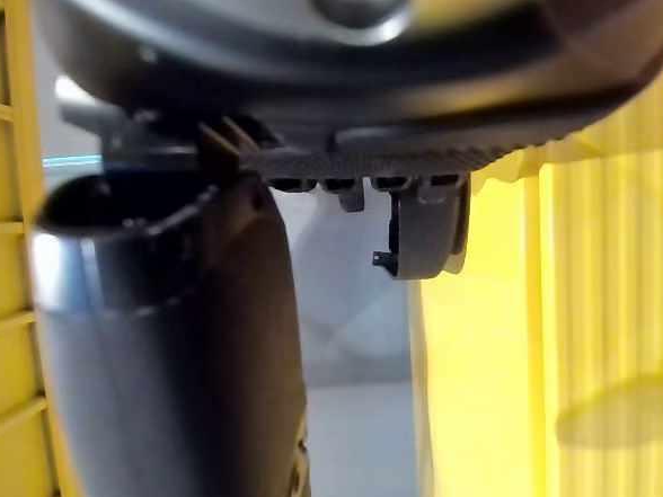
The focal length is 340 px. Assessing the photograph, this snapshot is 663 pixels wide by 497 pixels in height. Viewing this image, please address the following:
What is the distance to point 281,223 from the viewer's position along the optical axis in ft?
0.231

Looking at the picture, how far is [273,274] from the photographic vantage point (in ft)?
0.203

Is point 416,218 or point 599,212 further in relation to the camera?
point 416,218

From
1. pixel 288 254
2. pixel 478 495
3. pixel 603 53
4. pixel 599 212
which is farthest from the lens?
pixel 478 495

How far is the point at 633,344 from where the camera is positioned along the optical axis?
9.6 centimetres

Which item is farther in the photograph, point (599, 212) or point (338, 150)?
point (599, 212)

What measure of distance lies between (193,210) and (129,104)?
0.079 feet

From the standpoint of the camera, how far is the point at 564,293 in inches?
3.92

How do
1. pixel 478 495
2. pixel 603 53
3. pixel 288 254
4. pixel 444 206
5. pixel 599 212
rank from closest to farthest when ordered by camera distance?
pixel 603 53 → pixel 288 254 → pixel 599 212 → pixel 444 206 → pixel 478 495

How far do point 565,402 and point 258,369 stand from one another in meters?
0.101

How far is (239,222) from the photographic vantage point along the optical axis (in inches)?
2.05

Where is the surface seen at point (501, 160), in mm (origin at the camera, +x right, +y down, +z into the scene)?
(56, -29, 113)

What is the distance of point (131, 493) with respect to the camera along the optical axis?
4.6cm

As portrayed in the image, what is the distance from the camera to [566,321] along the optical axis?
0.329ft

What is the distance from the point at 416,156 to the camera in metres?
0.069

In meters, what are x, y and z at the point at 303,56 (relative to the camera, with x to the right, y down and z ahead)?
(-0.004, -0.026, 0.048)

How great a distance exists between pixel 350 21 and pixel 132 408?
5.7cm

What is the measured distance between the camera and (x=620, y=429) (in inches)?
3.88

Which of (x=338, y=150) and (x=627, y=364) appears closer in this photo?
(x=338, y=150)

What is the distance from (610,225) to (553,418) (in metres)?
0.061

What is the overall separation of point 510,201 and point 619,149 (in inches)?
1.17

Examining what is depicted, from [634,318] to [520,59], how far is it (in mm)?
89

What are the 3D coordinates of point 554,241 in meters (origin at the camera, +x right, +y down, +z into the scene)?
(0.065, -0.002, 0.099)
